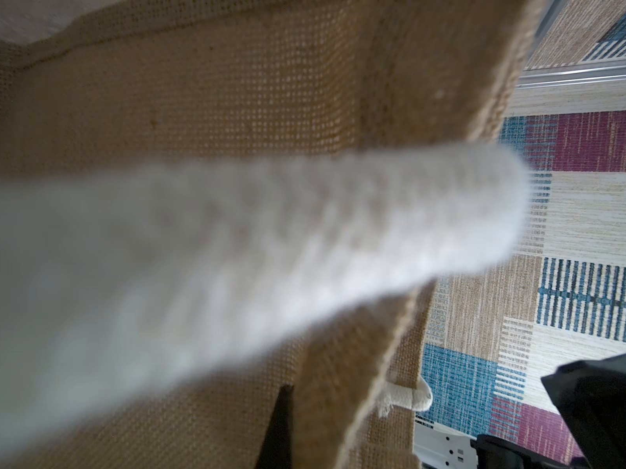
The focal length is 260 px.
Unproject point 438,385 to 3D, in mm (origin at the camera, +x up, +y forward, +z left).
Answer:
(-417, 793, -368)

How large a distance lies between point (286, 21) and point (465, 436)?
0.644m

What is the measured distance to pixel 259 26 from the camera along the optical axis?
82 mm

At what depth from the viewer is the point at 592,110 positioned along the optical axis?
63.3 centimetres

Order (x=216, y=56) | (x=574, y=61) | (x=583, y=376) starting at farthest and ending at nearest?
(x=574, y=61), (x=583, y=376), (x=216, y=56)

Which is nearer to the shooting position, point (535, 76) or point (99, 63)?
point (99, 63)

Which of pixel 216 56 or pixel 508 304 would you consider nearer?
pixel 216 56

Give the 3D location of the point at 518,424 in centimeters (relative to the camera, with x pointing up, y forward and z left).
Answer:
(-46.0, 70.4, -53.1)

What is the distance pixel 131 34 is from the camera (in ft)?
0.304

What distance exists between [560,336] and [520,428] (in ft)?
0.819

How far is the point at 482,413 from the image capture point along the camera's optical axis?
2.437ft

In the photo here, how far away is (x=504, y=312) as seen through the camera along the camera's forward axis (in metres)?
0.717

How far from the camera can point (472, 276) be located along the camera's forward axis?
752mm

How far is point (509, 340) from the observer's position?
0.712 meters

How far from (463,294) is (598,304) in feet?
0.887

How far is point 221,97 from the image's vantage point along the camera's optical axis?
91 millimetres

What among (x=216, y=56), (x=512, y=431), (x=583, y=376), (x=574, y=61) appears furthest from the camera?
(x=512, y=431)

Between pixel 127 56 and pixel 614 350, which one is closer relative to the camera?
pixel 127 56

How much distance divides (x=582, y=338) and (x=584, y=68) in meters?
0.586

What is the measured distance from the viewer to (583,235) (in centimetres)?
64.6

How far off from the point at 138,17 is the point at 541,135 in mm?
883

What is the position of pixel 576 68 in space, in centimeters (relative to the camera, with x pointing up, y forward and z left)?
(35.7, 61.4, -60.3)

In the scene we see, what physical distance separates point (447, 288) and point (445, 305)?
47 mm
